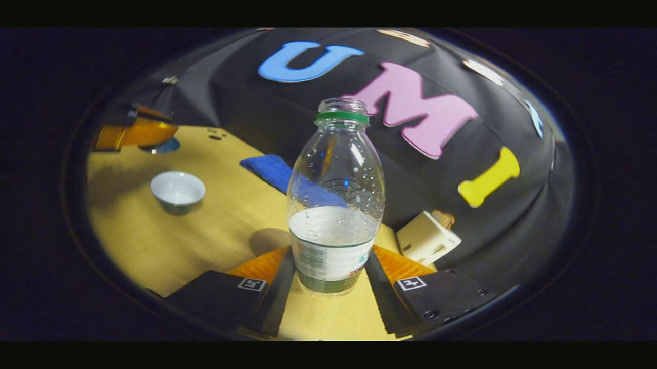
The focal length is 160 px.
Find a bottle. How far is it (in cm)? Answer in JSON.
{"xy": [336, 188], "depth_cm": 9.1}
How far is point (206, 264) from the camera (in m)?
0.131
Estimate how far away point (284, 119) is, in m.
0.522
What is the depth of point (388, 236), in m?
0.549
